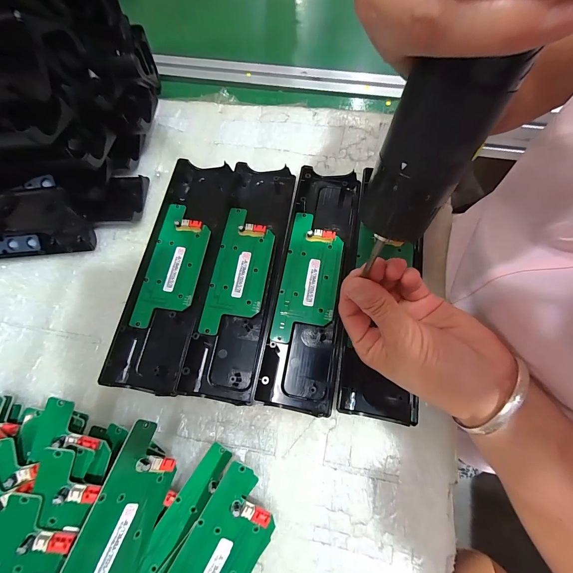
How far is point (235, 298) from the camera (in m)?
0.28
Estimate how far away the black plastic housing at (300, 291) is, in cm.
27.4
